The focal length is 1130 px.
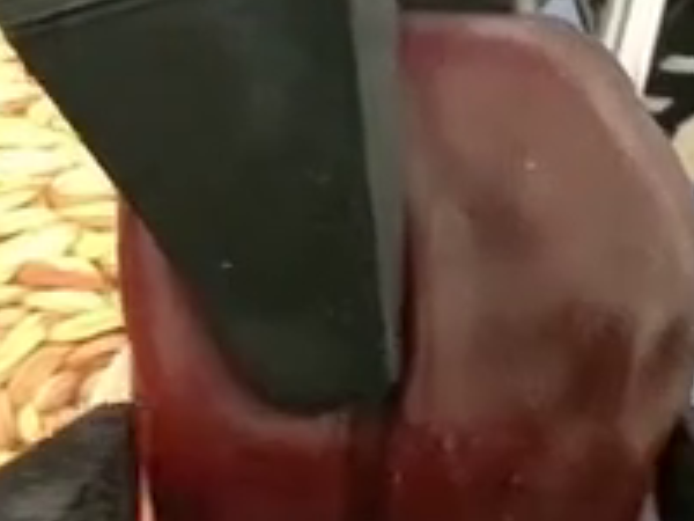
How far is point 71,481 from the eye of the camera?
0.085m

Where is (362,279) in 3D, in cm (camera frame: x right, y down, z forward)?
(0.1, 0.1, 8.7)

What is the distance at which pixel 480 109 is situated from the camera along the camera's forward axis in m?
0.093

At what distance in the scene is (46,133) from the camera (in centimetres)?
36.8

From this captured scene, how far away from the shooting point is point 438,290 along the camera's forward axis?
91mm

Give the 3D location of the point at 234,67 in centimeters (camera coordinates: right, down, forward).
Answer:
(-0.8, -1.4, 8.1)

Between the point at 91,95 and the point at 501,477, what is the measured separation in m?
0.045

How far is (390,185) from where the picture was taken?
87 millimetres

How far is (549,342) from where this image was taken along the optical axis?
0.303ft

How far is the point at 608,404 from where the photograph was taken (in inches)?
3.73

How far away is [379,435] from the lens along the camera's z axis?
91 millimetres

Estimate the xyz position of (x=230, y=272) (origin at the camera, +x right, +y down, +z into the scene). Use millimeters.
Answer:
(-9, 1, 89)

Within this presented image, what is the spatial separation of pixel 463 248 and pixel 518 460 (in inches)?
0.71

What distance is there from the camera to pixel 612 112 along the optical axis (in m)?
0.096

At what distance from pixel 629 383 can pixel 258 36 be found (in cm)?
4.3
